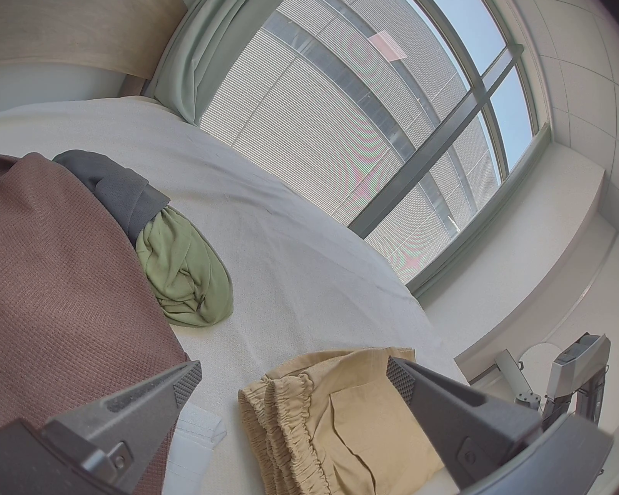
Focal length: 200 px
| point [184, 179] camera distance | 33.4 cm |
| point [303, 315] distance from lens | 28.9 cm |
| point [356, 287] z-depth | 56.4 cm |
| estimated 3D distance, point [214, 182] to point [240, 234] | 18.0 cm |
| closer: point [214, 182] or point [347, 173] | point [214, 182] |
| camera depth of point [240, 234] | 34.0 cm |
